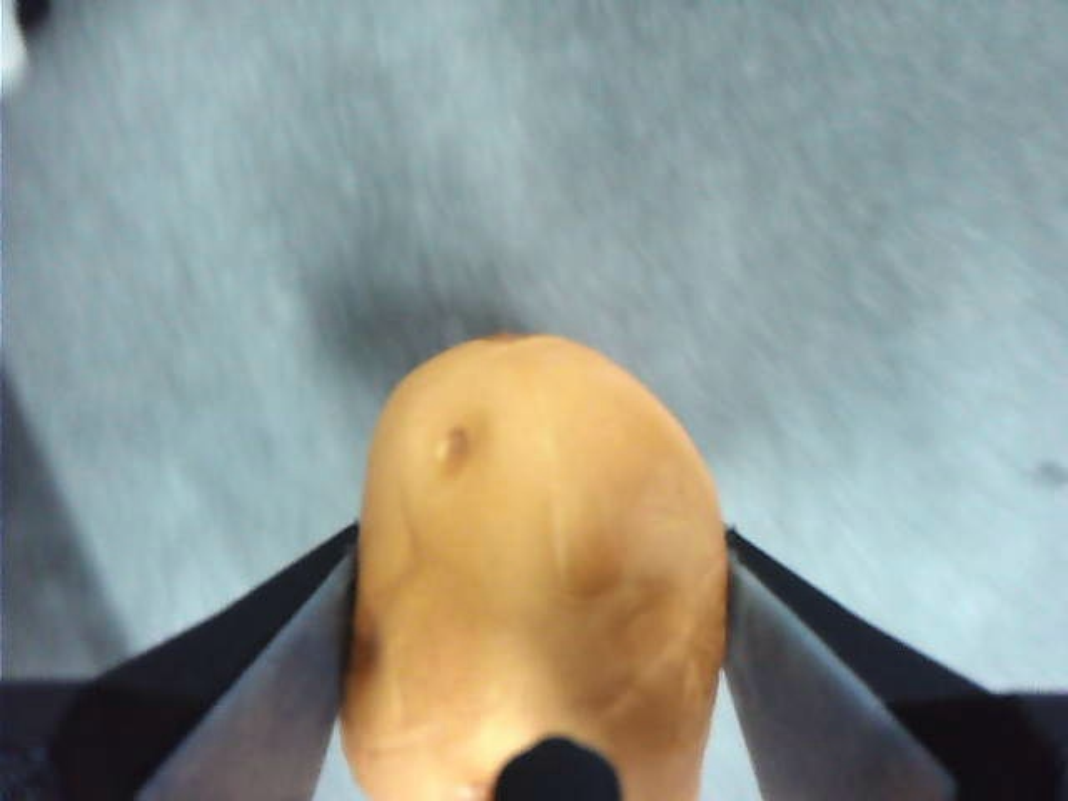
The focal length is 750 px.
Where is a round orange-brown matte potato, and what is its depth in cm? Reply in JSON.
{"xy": [543, 584], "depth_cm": 9.0}
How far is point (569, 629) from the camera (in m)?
0.090
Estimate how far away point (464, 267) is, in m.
0.153
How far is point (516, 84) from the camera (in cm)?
14.7
